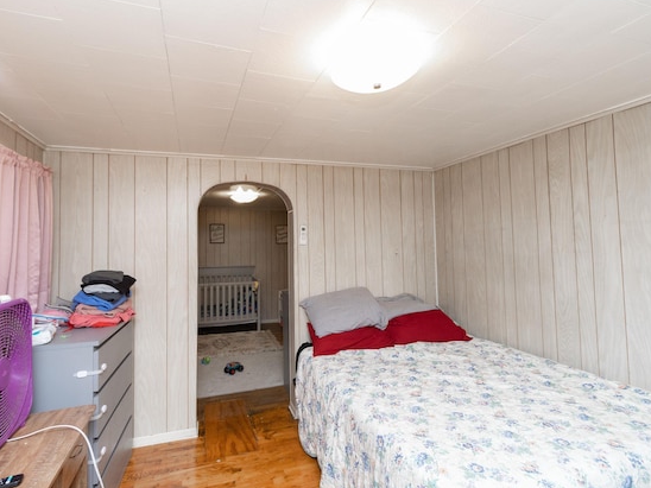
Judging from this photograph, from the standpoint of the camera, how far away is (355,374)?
90.3 inches

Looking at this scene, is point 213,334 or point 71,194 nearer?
point 71,194

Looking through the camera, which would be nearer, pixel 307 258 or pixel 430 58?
pixel 430 58

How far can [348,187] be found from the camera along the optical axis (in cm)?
341

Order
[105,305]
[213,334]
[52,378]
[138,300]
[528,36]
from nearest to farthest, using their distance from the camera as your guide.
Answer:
[528,36]
[52,378]
[105,305]
[138,300]
[213,334]

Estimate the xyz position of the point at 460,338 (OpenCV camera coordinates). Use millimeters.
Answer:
(1182, 833, 3034)

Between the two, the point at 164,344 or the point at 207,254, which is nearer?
the point at 164,344

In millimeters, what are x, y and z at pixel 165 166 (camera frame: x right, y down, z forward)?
(-1364, -659, 2906)

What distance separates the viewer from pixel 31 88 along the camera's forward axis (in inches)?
66.5

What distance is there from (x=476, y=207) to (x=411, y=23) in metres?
2.31

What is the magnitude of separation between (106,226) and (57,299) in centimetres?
65

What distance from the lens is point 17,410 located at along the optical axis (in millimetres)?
1387

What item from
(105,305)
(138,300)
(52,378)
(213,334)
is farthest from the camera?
(213,334)

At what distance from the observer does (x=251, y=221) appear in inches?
272

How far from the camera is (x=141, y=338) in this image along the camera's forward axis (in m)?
2.83

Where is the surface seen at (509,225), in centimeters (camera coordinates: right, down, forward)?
(154, -16, 289)

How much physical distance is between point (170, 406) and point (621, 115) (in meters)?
3.84

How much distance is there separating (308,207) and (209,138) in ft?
3.64

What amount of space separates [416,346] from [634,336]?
54.0 inches

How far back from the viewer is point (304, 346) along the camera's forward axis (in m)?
3.03

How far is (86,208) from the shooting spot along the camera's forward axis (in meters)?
2.73

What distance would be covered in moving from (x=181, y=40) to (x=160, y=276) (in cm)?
207

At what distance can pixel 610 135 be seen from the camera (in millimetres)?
2155
